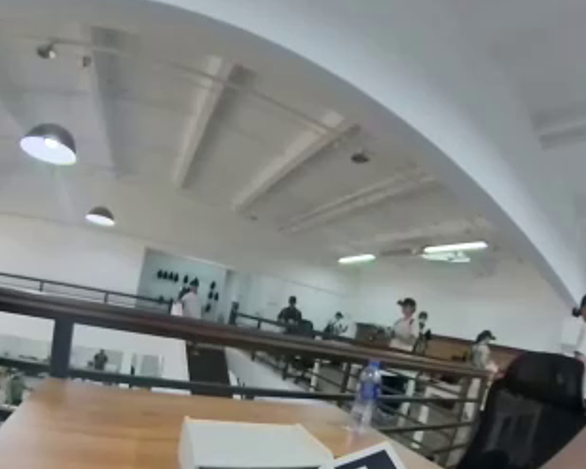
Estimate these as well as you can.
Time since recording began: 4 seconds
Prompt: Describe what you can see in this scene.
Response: A wooden table with a white object and a plastic bottle on it stands beside a railing on an upper level of a large, white indoor space. Several people are in the background, some wearing caps. Beams and lamps can be seen on the ceiling, and there is a black chair on the right.

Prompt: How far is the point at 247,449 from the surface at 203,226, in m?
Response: approx 5.88 metres

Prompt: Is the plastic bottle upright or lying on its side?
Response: The bottle is upright.

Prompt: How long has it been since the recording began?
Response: 4 seconds

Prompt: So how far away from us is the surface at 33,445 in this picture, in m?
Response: Around 0.26 metres.

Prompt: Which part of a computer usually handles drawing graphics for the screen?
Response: The graphics processor (GPU)

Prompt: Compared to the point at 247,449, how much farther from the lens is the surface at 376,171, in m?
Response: Depth difference is 4.13 metres.

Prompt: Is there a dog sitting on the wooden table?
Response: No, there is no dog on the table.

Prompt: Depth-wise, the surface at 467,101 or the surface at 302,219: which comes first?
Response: The surface at 467,101 is nearer the lens.

